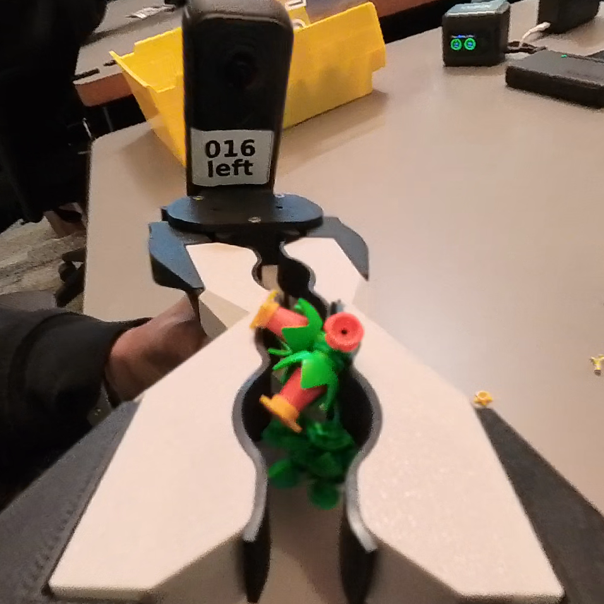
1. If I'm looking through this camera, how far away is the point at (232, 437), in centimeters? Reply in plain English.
That's 8.5 cm.
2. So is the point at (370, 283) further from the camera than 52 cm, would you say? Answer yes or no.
no
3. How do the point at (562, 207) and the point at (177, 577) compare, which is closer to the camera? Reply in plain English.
It's the point at (177, 577).
